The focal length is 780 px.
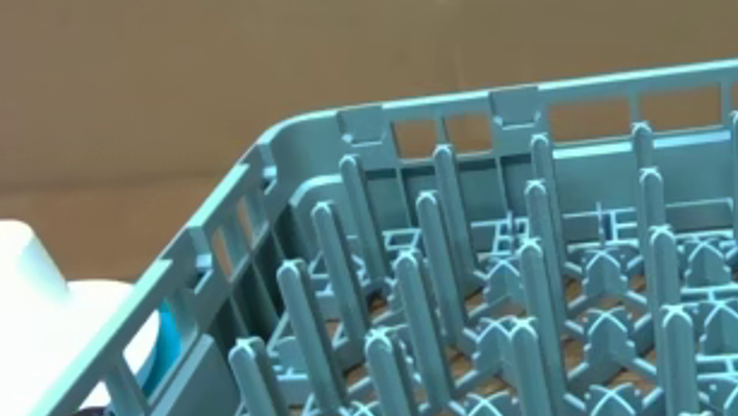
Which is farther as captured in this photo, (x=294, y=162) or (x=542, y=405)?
(x=294, y=162)

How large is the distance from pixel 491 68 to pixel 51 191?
0.44m

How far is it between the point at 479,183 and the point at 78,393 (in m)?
0.25

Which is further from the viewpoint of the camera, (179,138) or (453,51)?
(179,138)

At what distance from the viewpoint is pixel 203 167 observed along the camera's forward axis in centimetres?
72.7

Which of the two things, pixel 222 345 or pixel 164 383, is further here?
pixel 222 345

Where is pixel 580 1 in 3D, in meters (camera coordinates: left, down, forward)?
(-0.157, -0.154, 0.556)

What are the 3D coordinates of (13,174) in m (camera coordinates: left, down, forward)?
(0.329, -0.033, 0.793)

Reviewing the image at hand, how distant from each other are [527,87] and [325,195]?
138 mm

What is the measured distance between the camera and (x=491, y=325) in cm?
40.2

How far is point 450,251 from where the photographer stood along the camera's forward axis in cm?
42.0

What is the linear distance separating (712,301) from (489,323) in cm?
11.9

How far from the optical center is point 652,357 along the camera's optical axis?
1.218 ft

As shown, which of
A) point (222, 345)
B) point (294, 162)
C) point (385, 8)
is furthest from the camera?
point (385, 8)

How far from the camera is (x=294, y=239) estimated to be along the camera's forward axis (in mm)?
467

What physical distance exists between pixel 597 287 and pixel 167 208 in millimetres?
395

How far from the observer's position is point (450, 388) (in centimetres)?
37.1

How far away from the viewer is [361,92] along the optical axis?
645mm

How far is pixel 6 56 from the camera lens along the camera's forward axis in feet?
2.38

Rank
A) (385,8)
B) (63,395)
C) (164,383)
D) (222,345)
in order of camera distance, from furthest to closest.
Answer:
(385,8) > (222,345) > (164,383) > (63,395)

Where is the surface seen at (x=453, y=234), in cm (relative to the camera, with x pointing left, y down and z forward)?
(-5.2, 1.6, 46.7)

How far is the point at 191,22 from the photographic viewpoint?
25.80 inches

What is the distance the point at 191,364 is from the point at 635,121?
0.27 m
